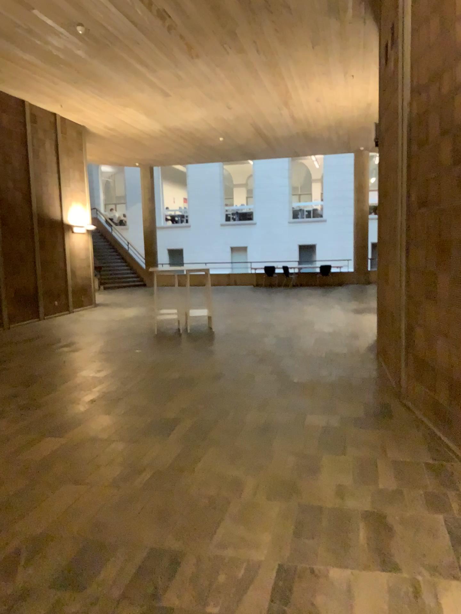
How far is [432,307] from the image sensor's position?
163 inches

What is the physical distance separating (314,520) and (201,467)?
0.99 m

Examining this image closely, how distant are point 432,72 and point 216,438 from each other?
10.8 feet

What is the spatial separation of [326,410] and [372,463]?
118 cm

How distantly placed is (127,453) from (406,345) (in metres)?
2.68

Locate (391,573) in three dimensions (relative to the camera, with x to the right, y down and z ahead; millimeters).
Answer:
(756, 1269, 2430)

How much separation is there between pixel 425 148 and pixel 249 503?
301 centimetres

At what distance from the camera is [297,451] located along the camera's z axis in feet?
12.8

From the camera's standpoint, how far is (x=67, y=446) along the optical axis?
13.4 ft

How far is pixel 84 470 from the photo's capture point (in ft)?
12.0

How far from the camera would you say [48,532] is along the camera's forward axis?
2.88 meters

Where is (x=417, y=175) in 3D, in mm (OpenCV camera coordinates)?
(1538, -1075, 4242)

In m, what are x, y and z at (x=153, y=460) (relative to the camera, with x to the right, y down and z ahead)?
(-0.57, 1.14, 3.77)

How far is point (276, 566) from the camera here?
2516 millimetres

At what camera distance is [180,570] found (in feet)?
8.18

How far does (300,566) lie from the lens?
98.7 inches

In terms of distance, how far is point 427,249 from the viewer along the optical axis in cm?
422
